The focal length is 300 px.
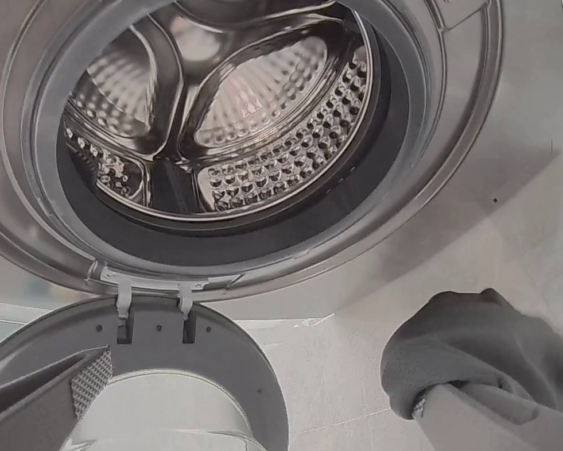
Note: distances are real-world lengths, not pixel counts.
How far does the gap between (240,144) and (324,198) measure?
0.25m

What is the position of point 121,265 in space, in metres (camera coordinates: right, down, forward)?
(-0.161, 0.043, 0.276)

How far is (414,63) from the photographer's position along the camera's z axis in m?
0.18

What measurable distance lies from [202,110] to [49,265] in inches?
14.09

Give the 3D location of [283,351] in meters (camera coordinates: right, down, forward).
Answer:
(0.010, 0.342, 0.781)

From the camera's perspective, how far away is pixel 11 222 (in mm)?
183

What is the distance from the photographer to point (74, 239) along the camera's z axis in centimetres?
22.0

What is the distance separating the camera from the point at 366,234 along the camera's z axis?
0.38 meters

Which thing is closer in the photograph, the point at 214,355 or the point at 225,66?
the point at 214,355

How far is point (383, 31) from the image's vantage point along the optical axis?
0.518 feet

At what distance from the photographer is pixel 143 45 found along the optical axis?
13.65 inches

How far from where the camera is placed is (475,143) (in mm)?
276

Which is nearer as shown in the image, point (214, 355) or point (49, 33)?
point (49, 33)

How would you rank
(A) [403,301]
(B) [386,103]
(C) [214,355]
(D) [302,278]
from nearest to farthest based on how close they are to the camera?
(B) [386,103]
(C) [214,355]
(D) [302,278]
(A) [403,301]

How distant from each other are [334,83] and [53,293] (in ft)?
1.73

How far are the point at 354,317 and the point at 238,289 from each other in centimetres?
35.1

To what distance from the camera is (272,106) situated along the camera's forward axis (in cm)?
51.3

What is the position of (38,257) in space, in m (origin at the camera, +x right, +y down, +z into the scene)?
(-0.230, 0.035, 0.229)

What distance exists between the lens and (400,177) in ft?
0.95

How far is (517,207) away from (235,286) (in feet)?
1.61

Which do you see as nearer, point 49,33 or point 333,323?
point 49,33

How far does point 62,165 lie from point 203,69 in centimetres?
32.0

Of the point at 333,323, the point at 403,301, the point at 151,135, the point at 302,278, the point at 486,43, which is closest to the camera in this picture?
the point at 486,43
